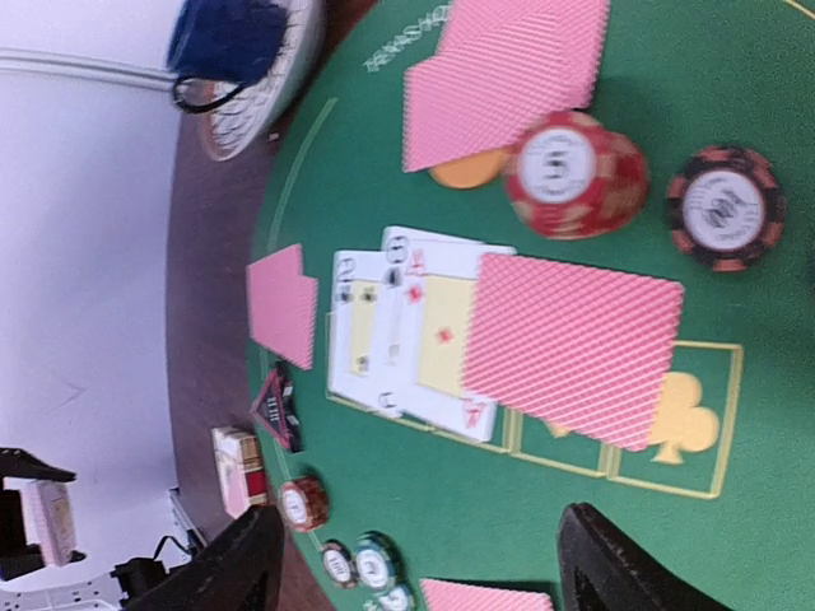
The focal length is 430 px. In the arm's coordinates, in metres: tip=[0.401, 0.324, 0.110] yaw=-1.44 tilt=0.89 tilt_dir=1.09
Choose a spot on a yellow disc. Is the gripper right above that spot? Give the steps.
Yellow disc: at (467, 172)
Where the gripper would land: (583, 446)
Error right in the image ≈ -0.049 m
Error up in the image ≈ 0.118 m
Image right, in the arm's axes = (cos(yaw), sin(yaw)) = (cos(-1.44), sin(-1.44)) = (0.130, -0.991)
Image up, in the arm's axes = (-sin(yaw), cos(yaw)) = (0.991, 0.130)
Move = error right * image right + error up * image up = -0.049 * (0.130, -0.991) + 0.118 * (0.991, 0.130) = (0.111, 0.064) m
Goal = tip + move = (0.401, 0.324) + (0.111, 0.064) = (0.512, 0.388) m
Distance to move = sqrt(0.111^2 + 0.064^2) = 0.128 m
Lined up (within 0.02 m)? 0.128 >= 0.02, so no
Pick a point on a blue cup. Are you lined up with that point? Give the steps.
Blue cup: at (227, 41)
Where the gripper would land: (583, 446)
Error right in the image ≈ -0.223 m
Error up in the image ≈ 0.272 m
Image right, in the arm's axes = (cos(yaw), sin(yaw)) = (cos(-1.44), sin(-1.44)) = (0.130, -0.991)
Image up, in the arm's axes = (-sin(yaw), cos(yaw)) = (0.991, 0.130)
Move = error right * image right + error up * image up = -0.223 * (0.130, -0.991) + 0.272 * (0.991, 0.130) = (0.241, 0.256) m
Goal = tip + move = (0.401, 0.324) + (0.241, 0.256) = (0.642, 0.580) m
Distance to move = sqrt(0.241^2 + 0.256^2) = 0.352 m
Lined up (within 0.02 m)? 0.352 >= 0.02, so no
